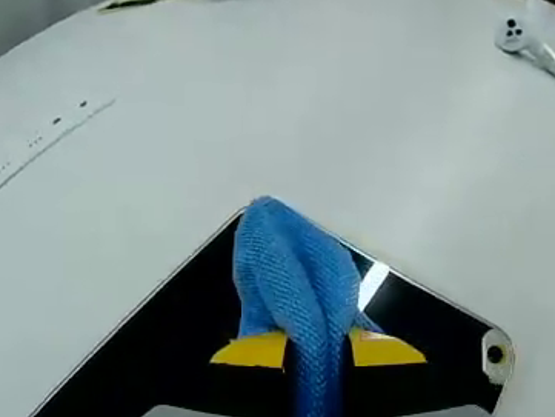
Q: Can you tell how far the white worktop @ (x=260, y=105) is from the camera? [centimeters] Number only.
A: 24.8
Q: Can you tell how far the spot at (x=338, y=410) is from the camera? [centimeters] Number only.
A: 8.5
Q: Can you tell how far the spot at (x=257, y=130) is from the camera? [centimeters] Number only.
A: 22.8
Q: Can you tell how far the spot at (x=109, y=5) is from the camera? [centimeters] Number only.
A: 54.2
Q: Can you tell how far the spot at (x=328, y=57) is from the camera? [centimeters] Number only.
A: 30.1
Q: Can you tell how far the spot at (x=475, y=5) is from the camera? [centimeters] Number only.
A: 51.0
